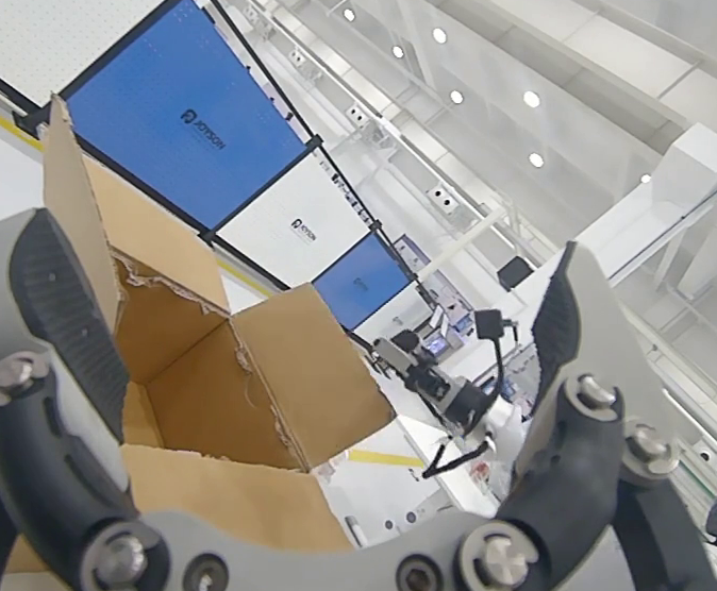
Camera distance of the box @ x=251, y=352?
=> 2.2 ft
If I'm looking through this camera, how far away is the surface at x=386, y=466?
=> 13.3 ft
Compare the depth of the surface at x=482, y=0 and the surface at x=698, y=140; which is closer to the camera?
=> the surface at x=698, y=140
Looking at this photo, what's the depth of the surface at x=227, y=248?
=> 12.8 ft
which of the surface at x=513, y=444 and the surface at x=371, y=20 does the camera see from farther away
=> the surface at x=371, y=20
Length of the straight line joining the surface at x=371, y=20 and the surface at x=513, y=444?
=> 25.6 ft
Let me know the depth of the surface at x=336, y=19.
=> 24.0 ft
